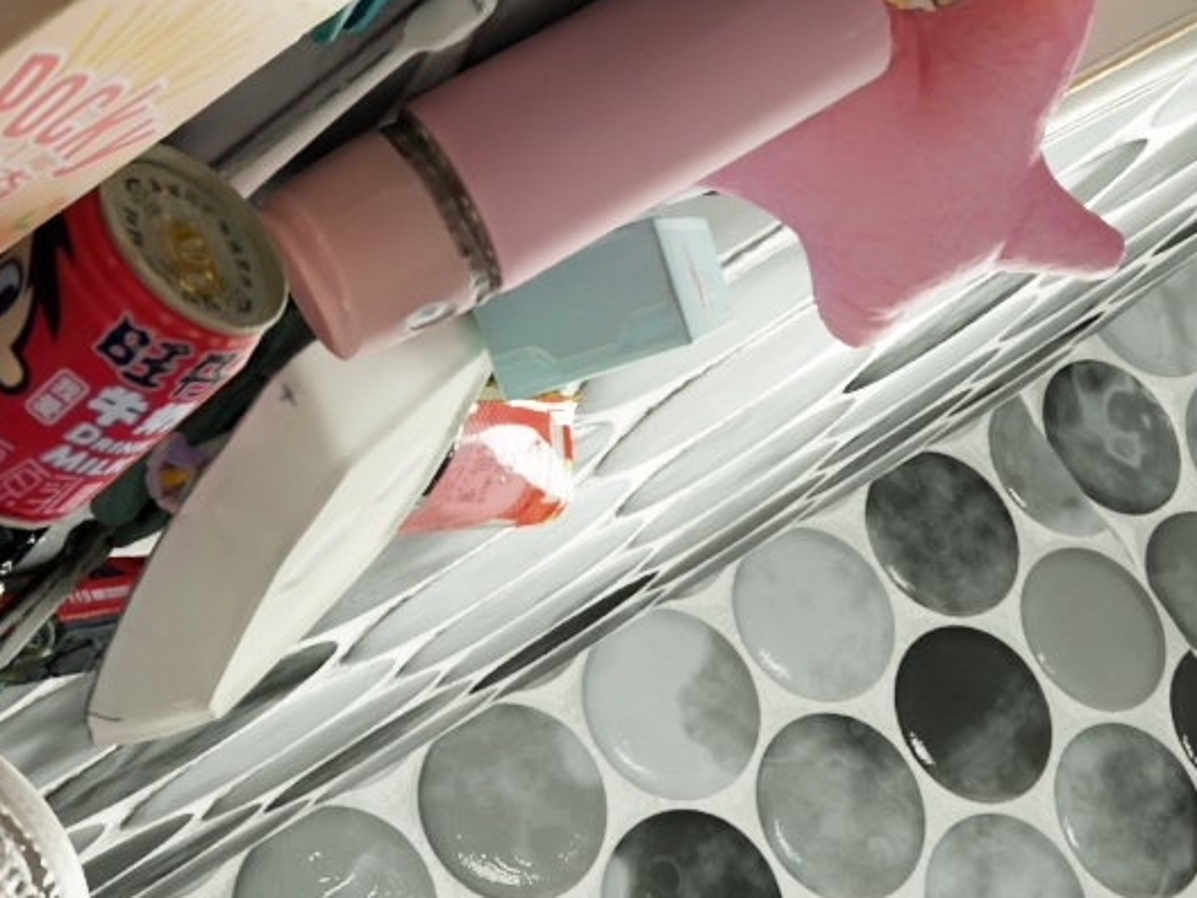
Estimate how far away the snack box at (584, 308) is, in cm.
82.6
